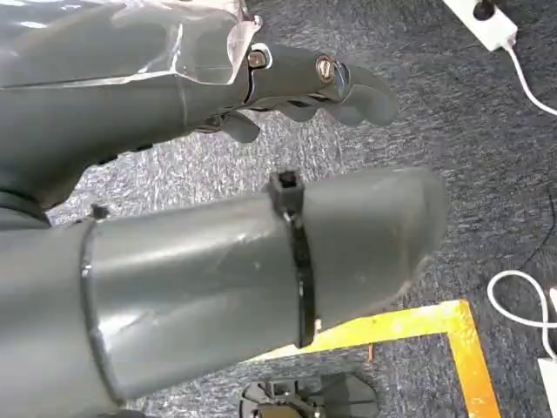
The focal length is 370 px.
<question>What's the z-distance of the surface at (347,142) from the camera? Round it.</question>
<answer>74 cm.</answer>
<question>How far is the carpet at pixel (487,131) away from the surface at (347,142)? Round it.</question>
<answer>26 cm.</answer>
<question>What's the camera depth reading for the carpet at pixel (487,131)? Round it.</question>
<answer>64 cm.</answer>
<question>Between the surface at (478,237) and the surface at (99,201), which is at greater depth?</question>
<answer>The surface at (99,201).</answer>
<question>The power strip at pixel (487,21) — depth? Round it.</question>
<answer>68 cm.</answer>
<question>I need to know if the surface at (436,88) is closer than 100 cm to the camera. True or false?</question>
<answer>True.</answer>
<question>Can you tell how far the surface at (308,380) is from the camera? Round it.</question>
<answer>63 cm.</answer>
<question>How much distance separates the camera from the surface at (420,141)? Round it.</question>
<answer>68 cm.</answer>
